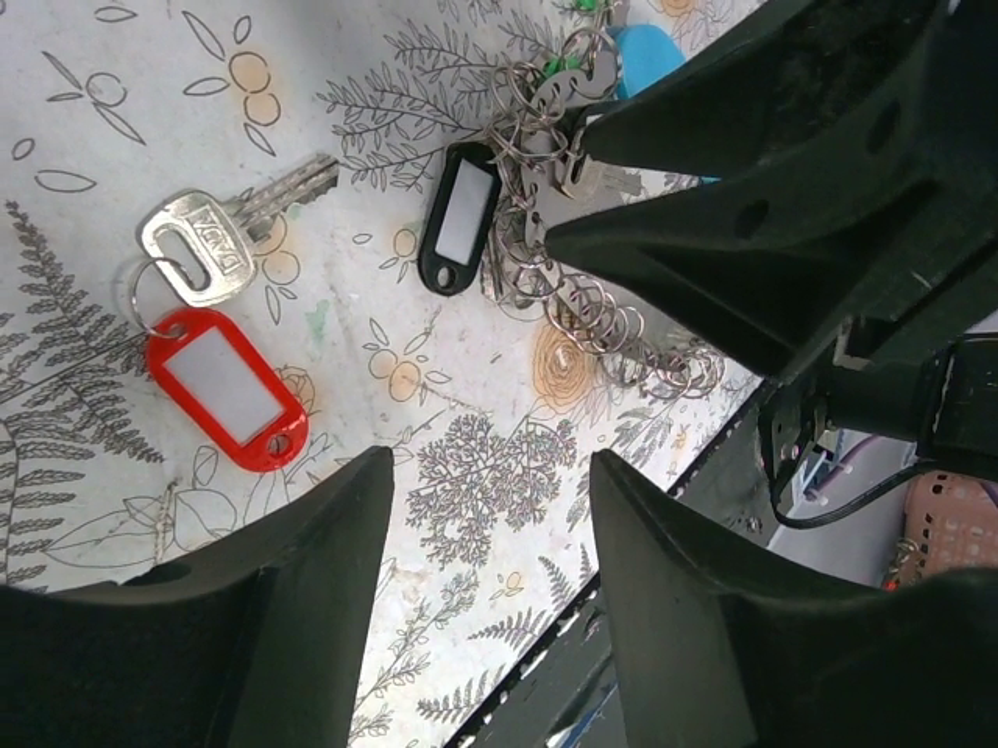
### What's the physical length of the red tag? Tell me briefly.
Best guess, 1.8 inches.

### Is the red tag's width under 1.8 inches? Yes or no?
Yes

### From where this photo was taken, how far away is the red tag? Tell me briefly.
That's 5.6 inches.

